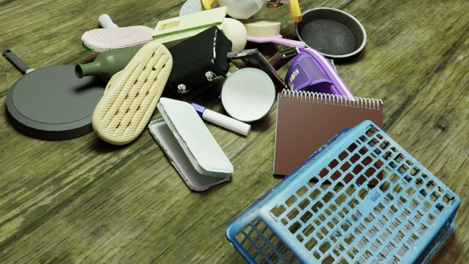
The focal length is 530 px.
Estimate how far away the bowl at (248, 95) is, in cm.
114.8
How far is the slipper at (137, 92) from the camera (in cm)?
111.1
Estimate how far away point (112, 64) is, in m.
1.14
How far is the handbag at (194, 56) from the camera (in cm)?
119.0
